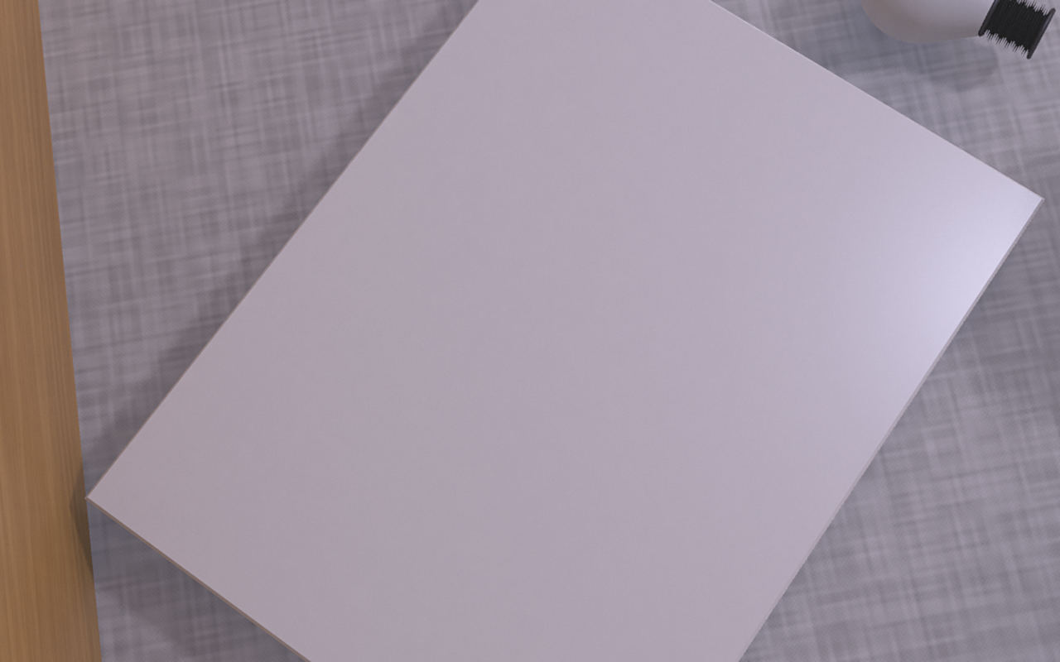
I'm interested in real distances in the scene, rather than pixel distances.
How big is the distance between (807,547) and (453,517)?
95 mm

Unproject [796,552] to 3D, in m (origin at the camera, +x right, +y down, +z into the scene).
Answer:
(0.071, 0.059, 0.455)

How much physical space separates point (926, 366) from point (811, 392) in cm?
3.2

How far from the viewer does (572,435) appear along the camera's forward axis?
1.532 feet

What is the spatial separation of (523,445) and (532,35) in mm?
125

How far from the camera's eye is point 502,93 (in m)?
0.500

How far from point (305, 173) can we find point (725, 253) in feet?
0.435

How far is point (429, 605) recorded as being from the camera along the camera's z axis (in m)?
0.455

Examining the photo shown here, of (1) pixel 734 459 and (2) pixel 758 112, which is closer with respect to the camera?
(1) pixel 734 459

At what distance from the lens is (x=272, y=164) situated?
523 mm

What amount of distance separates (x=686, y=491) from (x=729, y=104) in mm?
115

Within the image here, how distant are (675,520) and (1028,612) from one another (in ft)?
0.338

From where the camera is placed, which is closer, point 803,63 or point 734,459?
point 734,459

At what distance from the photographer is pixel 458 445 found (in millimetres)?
468

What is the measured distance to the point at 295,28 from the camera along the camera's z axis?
1.761 ft

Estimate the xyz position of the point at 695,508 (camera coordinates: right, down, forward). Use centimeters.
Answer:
(4.4, 4.8, 45.9)

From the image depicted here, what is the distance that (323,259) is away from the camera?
48.6 centimetres

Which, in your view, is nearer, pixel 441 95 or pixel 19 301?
pixel 19 301

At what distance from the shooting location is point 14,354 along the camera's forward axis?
44.8 centimetres

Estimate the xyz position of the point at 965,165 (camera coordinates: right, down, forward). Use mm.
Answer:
(124, -47, 486)

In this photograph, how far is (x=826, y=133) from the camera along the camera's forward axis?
49.1 centimetres
